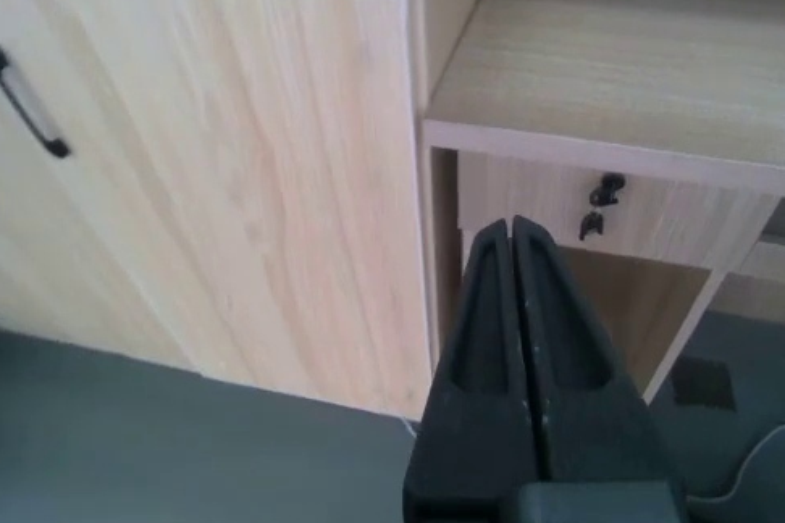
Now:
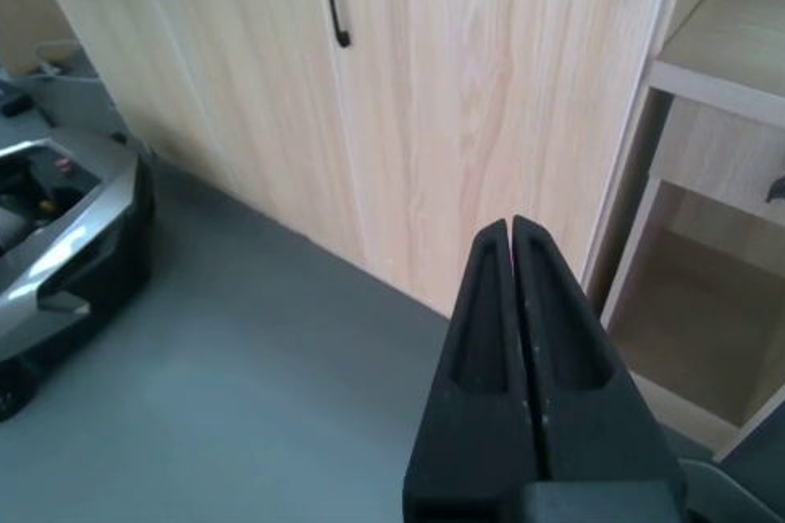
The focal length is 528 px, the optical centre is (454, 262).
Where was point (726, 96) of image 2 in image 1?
[507, 144]
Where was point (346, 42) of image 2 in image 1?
[63, 151]
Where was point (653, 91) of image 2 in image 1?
[434, 149]
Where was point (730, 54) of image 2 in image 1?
[502, 93]
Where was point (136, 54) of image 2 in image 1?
out of view
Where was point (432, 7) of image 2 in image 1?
[150, 98]
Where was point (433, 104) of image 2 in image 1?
[199, 200]
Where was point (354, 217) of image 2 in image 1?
[162, 328]
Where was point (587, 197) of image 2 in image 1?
[404, 264]
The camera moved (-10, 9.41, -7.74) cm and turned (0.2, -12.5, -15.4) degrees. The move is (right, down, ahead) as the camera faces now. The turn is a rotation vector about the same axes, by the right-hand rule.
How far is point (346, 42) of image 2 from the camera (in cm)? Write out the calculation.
In image 1: (63, 151)
Lens distortion: small
With the camera's turn undone = (63, 151) rotated by (-0.2, 12.5, 15.4) degrees = (254, 91)
Parallax in x = 254 - 346 = -92 px
Pixels from centre = 254 - 454 = -200 px
Depth = (focal length * move right - pixels from centre * move ahead) / parallax = (528 * (-10) - (-200) * (-7.74)) / (-92) = (-5280 - 1548) / (-92) = -6828 / (-92) = 74.2 cm
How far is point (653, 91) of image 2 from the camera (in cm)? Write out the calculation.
In image 1: (434, 149)
Lens distortion: small
With the camera's turn undone = (434, 149) rotated by (-0.2, 12.5, 15.4) degrees = (580, 163)
Parallax in x = 580 - 653 = -73 px
Pixels from centre = 580 - 454 = 126 px
Depth = (focal length * move right - pixels from centre * move ahead) / parallax = (528 * (-10) - 126 * (-7.74)) / (-73) = (-5280 - (-975.24)) / (-73) = -4304.76 / (-73) = 59.0 cm
